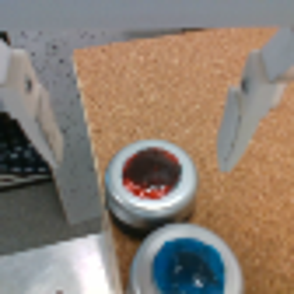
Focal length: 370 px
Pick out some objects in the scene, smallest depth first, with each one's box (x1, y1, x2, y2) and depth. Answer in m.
silver blue round container: [126, 224, 245, 294], 0.212 m
silver blue round container: [105, 140, 196, 228], 0.249 m
silver red round container: [105, 140, 196, 228], 0.252 m
silver metal plate: [0, 234, 116, 294], 0.690 m
black keyboard: [0, 112, 49, 189], 1.631 m

